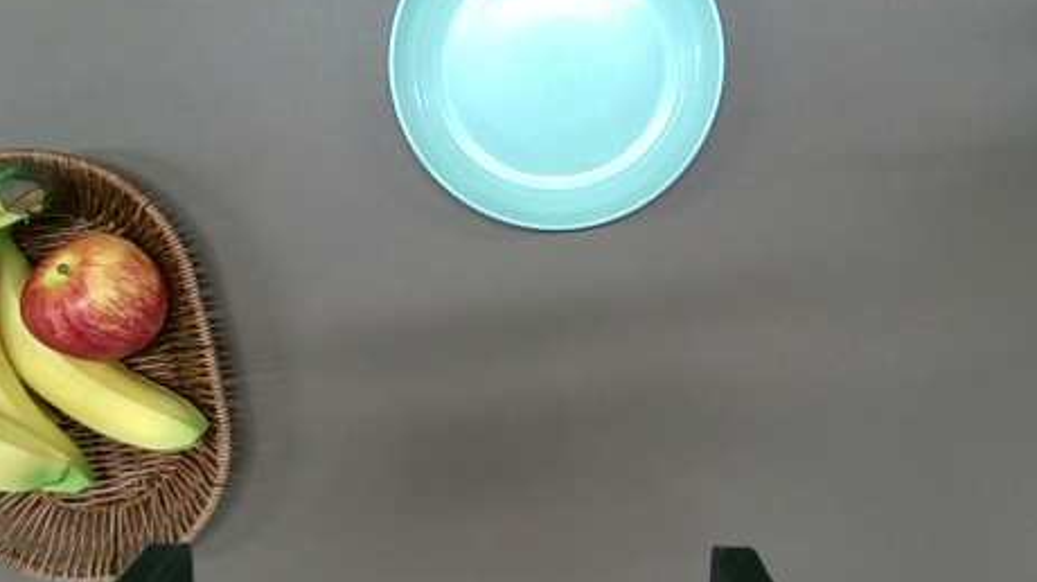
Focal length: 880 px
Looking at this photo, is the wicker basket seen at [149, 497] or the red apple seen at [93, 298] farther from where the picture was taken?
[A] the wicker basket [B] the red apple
[A] the wicker basket
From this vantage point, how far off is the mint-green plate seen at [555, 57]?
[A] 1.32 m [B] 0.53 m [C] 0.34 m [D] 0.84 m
[B] 0.53 m
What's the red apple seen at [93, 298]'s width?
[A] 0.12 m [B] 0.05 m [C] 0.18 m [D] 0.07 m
[D] 0.07 m
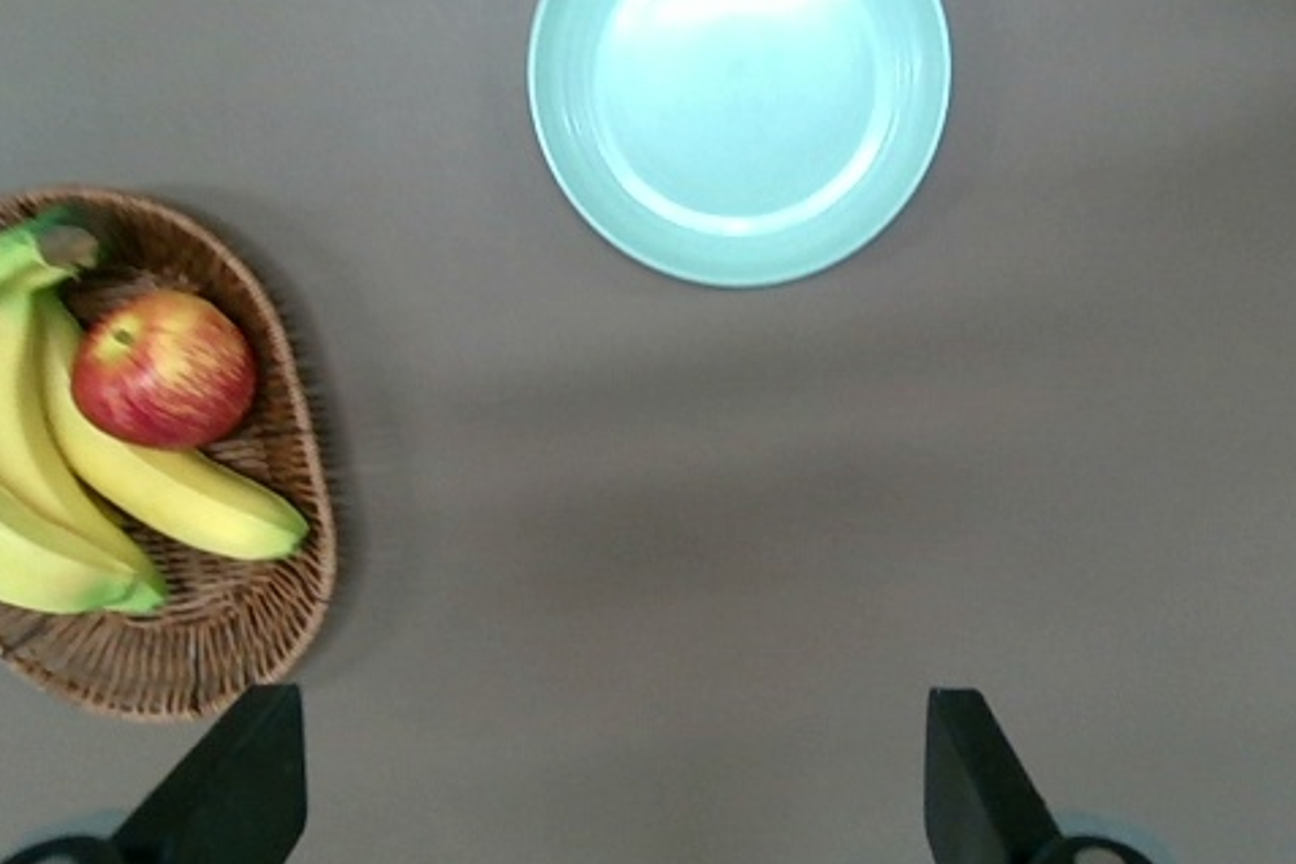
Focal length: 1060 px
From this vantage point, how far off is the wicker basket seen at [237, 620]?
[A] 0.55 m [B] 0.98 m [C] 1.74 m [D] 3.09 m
[A] 0.55 m
